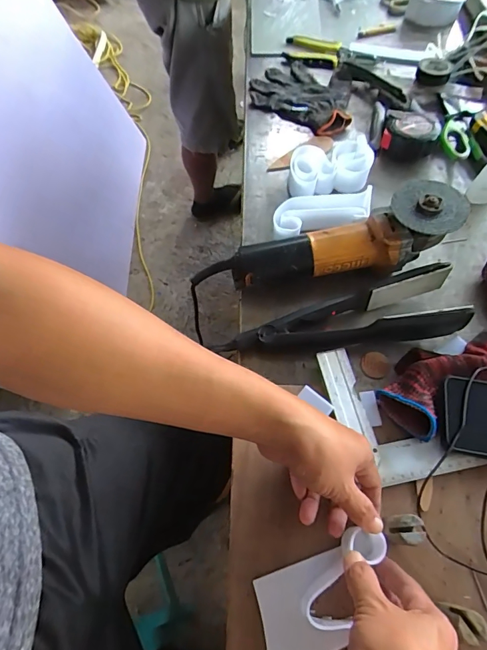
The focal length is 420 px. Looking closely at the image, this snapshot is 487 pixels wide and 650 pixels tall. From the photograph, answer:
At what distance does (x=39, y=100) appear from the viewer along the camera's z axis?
117.5cm

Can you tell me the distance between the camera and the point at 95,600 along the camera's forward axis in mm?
371

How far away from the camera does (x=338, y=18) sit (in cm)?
85.2

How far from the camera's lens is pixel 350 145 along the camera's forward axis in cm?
63.0

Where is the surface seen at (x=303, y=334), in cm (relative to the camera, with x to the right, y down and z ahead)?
(7.1, 1.1, 48.8)

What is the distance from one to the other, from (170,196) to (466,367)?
1.365 m

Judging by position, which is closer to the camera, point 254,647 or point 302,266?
point 254,647

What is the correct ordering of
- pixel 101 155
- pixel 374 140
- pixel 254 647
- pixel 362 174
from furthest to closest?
pixel 101 155 > pixel 374 140 > pixel 362 174 > pixel 254 647

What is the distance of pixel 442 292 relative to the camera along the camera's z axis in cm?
55.3

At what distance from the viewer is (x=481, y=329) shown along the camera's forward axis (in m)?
0.512

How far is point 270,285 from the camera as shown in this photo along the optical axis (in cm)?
54.0

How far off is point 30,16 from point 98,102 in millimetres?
288

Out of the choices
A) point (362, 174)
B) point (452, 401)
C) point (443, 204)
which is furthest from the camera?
point (362, 174)

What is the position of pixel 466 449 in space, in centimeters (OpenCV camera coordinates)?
(22.5, 12.5, 41.9)

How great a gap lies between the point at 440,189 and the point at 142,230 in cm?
119.6

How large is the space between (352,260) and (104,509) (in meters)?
0.398

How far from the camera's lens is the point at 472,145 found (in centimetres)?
65.0

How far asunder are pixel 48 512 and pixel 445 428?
396mm

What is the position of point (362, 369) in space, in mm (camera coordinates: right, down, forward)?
(143, 54, 499)

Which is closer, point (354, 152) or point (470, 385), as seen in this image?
point (470, 385)

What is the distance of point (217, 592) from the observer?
101.1 cm

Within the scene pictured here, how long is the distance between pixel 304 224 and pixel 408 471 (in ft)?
1.105

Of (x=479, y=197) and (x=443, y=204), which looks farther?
(x=479, y=197)
